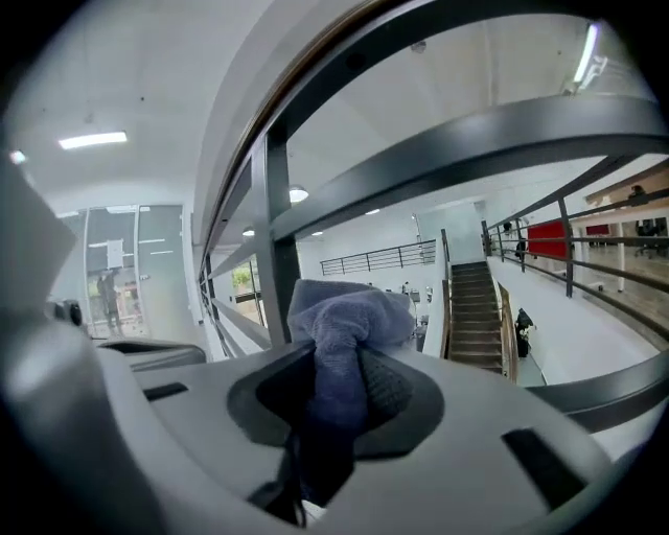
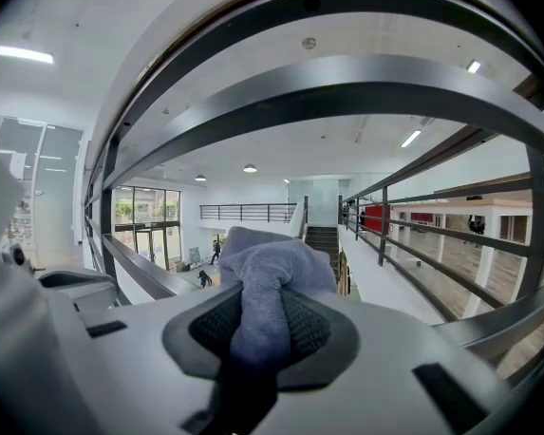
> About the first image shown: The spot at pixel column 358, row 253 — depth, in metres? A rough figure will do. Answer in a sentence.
The z-distance from the camera to the spot at pixel column 358, row 253 is 8.1 meters.
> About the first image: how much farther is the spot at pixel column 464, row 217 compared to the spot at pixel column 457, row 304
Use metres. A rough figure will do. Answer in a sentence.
The spot at pixel column 464, row 217 is more remote from the camera than the spot at pixel column 457, row 304 by 2.0 meters.
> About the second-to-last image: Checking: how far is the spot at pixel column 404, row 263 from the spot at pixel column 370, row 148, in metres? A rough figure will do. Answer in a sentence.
The estimated distance from the spot at pixel column 370, row 148 to the spot at pixel column 404, row 263 is 4.7 meters.
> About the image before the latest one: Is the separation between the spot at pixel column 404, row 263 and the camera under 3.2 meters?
no
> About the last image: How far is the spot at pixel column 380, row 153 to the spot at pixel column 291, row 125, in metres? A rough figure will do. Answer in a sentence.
The segment joining the spot at pixel column 380, row 153 and the spot at pixel column 291, row 125 has a length of 3.9 meters.
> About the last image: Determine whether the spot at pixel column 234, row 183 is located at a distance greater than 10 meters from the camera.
no
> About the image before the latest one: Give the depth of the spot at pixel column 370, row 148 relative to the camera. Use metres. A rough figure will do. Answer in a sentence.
Measured from the camera, the spot at pixel column 370, row 148 is 3.9 meters away.
